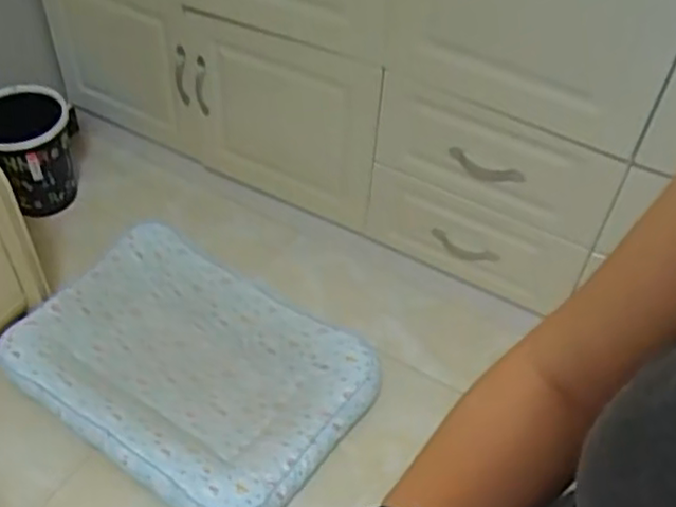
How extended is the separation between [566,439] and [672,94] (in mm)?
1012

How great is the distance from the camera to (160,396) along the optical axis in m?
1.539

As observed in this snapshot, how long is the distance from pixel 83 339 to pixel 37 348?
106mm

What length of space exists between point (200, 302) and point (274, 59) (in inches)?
21.50

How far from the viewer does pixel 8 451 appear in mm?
1373

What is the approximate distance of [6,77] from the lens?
1.983 meters

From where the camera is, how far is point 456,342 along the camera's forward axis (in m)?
1.673

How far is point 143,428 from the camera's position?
4.790 feet

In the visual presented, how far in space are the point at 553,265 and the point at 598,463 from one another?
1294 millimetres

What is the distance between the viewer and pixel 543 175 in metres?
1.411

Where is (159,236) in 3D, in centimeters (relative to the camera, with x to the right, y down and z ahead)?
(-43.2, -3.5, 178.5)

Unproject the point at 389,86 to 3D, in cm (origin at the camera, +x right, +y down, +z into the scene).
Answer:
(9.1, -30.3, 145.9)

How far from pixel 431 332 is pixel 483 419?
4.285ft

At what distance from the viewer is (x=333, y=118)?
5.479 ft

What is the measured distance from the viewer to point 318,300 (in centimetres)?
183.0

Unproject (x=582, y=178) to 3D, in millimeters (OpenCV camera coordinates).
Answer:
(424, -124, 1388)

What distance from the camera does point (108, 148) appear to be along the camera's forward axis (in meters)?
2.015

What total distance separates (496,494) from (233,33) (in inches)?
54.59
